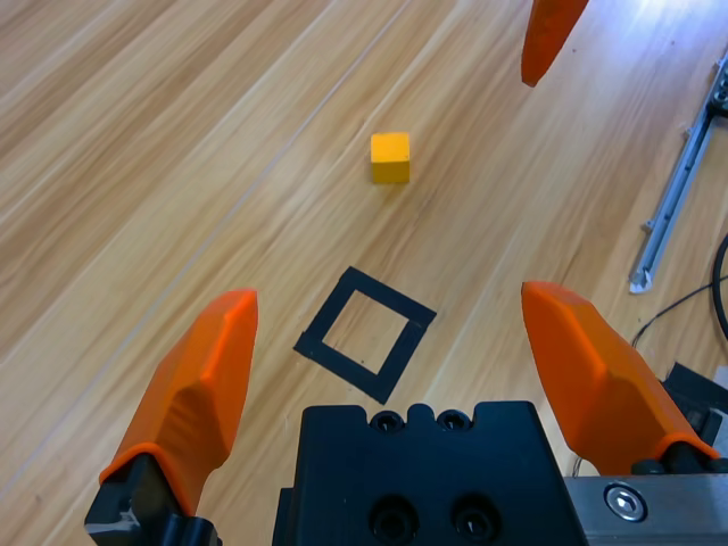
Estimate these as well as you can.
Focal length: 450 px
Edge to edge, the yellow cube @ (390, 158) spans 4.1 cm.
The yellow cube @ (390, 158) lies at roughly 46.9 cm from the camera.
